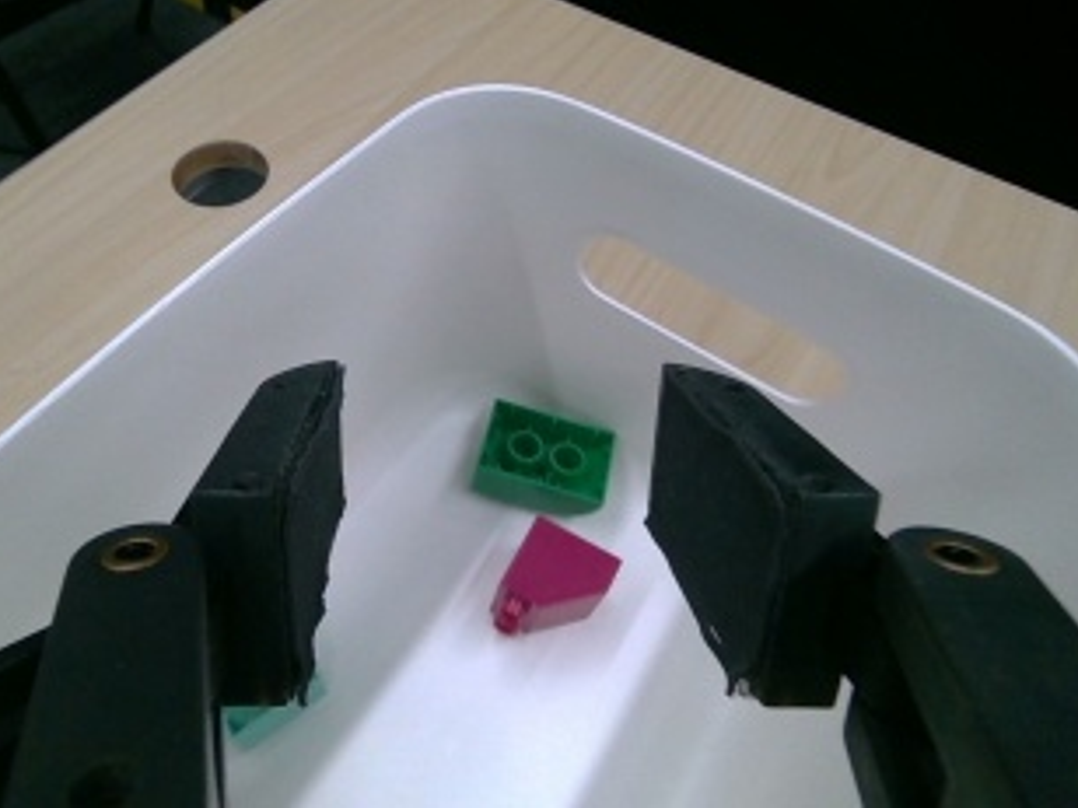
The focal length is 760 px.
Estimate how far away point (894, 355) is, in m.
0.193
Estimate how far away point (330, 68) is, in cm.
44.2
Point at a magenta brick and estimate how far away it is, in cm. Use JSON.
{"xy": [565, 571], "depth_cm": 24.8}
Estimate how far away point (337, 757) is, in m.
0.243
